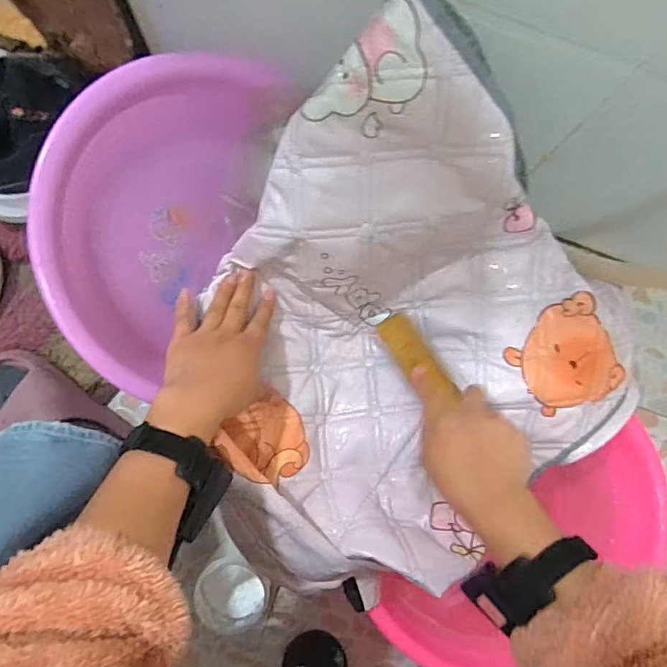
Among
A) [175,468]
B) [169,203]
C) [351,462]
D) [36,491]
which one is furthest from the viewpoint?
[169,203]

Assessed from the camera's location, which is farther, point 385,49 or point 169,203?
point 169,203

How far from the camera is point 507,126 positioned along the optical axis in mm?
413

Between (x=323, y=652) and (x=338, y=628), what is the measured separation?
3.6 centimetres

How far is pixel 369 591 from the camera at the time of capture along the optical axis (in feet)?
1.657

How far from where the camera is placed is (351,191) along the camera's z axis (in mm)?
433

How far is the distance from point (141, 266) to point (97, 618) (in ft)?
1.349

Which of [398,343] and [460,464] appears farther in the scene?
[398,343]

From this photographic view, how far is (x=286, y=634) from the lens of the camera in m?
0.612

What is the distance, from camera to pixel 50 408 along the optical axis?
0.560 meters

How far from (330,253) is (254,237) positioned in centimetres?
7.2

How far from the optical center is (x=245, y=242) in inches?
19.08

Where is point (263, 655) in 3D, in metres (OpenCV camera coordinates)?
(-0.091, 0.416, 0.607)

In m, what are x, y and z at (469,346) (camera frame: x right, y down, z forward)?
(0.142, 0.014, 0.521)

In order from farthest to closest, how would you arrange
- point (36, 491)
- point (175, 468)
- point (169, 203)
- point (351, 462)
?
point (169, 203) → point (351, 462) → point (36, 491) → point (175, 468)

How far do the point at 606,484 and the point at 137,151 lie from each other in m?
0.659

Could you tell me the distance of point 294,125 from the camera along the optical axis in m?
0.415

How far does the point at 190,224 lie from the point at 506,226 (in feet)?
1.127

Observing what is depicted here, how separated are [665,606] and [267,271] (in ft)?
1.346

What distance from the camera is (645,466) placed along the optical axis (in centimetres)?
56.0

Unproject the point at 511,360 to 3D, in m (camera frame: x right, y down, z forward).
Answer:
(0.179, 0.028, 0.502)

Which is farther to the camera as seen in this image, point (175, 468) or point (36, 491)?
point (36, 491)

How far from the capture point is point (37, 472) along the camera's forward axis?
413 mm
